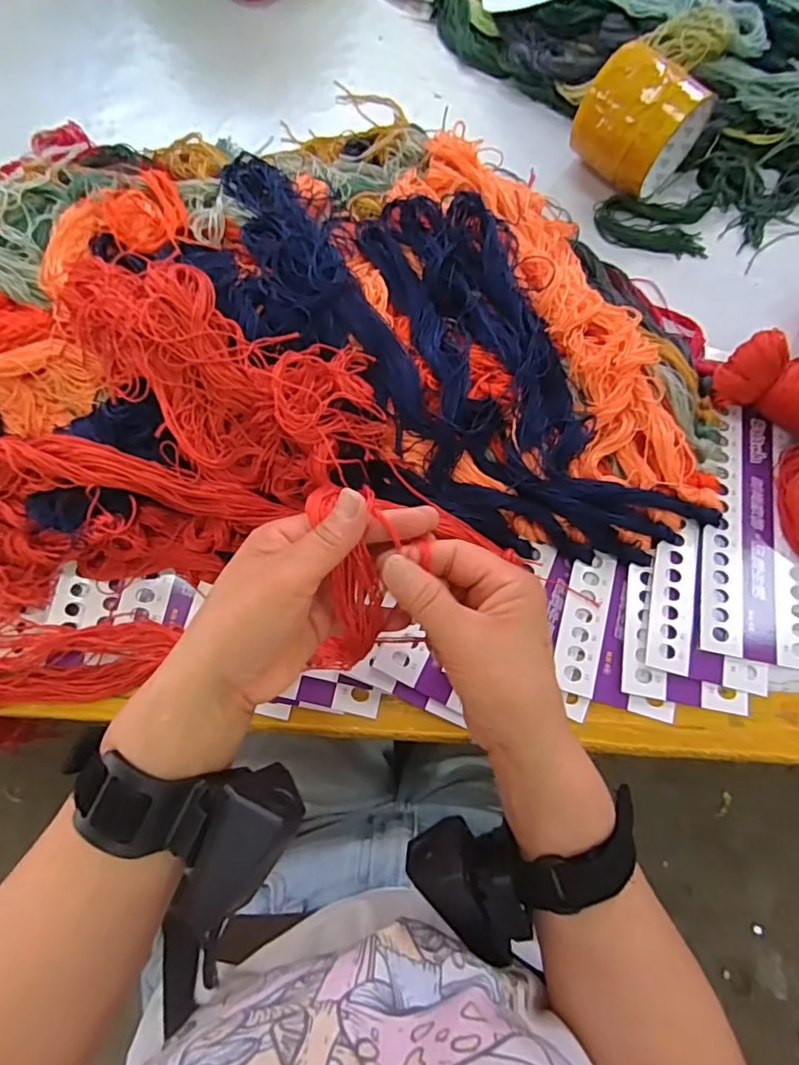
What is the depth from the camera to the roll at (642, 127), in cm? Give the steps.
Opposite edges: (678, 65), (596, 176)
True size across the line of sight ≈ 11.5 cm
Size in pixels = sqrt((678 - 596)^2 + (176 - 65)^2) = 138 px
Focal length ≈ 560 px
Distance = focal length * true size / size in pixels = 560 * 11.5 / 138 = 46.7 cm
